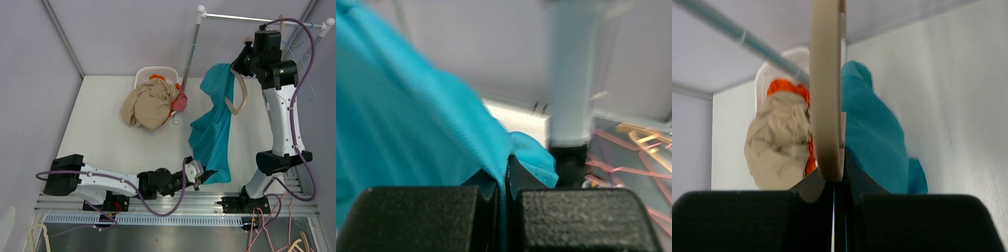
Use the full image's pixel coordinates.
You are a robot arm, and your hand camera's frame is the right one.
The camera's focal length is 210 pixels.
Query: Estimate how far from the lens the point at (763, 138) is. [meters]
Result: 0.538 m.
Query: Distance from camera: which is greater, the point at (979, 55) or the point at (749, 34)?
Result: The point at (979, 55).
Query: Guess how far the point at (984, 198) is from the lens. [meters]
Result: 0.435 m.
